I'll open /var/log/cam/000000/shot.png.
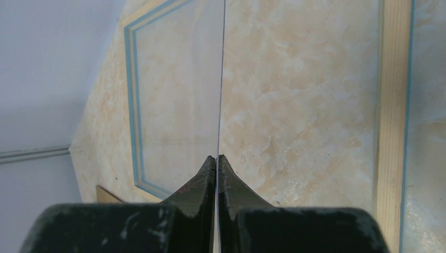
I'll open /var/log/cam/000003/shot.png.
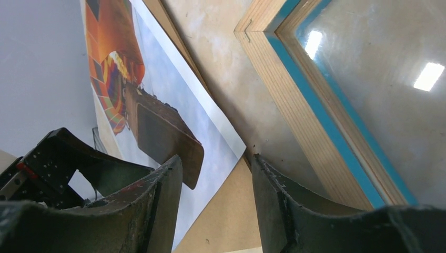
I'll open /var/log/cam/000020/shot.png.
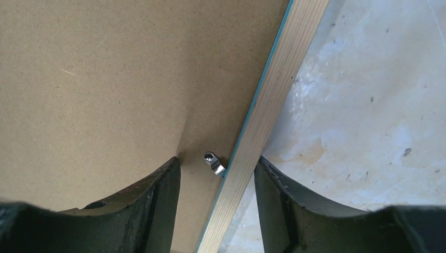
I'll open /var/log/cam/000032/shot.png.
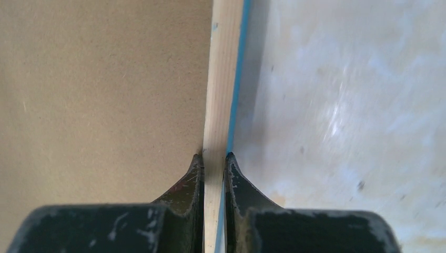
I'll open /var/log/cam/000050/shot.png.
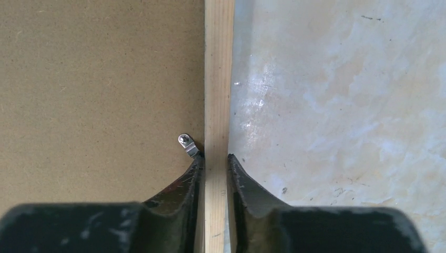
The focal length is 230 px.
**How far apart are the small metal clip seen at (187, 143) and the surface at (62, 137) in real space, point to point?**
82 mm

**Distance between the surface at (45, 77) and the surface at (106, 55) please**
40 mm

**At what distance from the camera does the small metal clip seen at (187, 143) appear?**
154 mm

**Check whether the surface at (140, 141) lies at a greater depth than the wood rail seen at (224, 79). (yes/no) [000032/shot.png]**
yes

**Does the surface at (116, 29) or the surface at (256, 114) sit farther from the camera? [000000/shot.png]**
the surface at (116, 29)

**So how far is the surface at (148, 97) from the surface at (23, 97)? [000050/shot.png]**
74 mm

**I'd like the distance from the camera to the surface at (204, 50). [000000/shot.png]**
309 mm

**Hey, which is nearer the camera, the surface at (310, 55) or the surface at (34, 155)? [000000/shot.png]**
the surface at (310, 55)

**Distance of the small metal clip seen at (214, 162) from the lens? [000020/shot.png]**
153 mm

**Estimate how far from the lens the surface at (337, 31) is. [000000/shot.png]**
195 mm

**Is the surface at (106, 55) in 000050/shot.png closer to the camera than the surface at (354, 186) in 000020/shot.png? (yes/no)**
yes

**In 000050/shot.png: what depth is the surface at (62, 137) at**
148 mm

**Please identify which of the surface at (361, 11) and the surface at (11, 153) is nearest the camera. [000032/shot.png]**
the surface at (361, 11)

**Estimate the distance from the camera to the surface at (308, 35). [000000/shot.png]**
212 mm

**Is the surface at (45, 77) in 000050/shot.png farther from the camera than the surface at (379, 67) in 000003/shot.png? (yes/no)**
yes

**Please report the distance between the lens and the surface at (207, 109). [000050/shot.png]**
132 mm

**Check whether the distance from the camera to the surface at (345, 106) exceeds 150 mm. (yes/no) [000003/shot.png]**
no

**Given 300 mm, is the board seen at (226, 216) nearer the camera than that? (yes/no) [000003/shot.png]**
yes

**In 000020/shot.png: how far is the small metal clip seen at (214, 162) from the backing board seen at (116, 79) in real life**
81 mm

